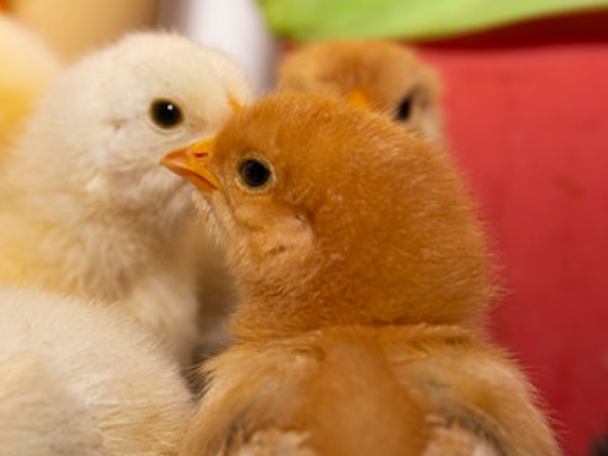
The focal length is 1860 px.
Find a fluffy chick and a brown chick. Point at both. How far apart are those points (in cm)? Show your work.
Fluffy chick: at (103, 187), depth ~ 27.2 cm
Brown chick: at (370, 80), depth ~ 30.0 cm
Gap in the image plane ~ 4.7 cm
Depth gap = 30.0 - 27.2 = 2.8 cm
Distance = sqrt(gap in the image plane**2 + depth gap**2) = sqrt(4.7**2 + 2.8**2) = 5.5 cm
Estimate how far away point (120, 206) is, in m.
0.272
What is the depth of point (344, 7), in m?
0.361
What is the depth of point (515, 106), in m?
0.337
